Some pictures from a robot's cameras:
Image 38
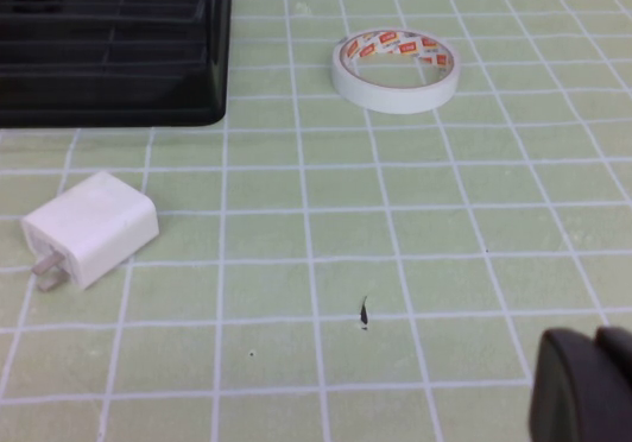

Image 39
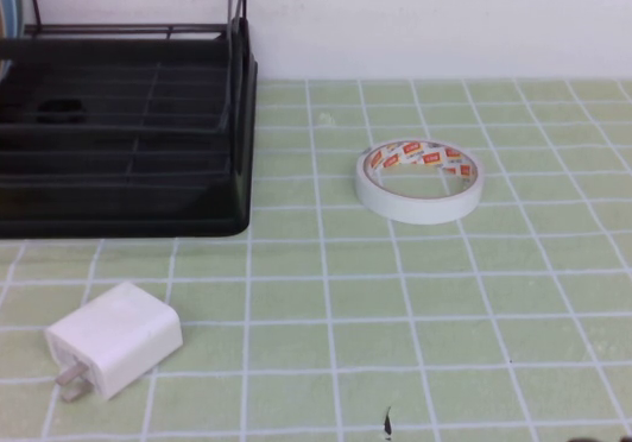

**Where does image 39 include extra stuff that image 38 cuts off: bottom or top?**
top

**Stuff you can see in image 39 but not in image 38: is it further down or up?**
up

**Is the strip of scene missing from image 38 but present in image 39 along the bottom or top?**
top

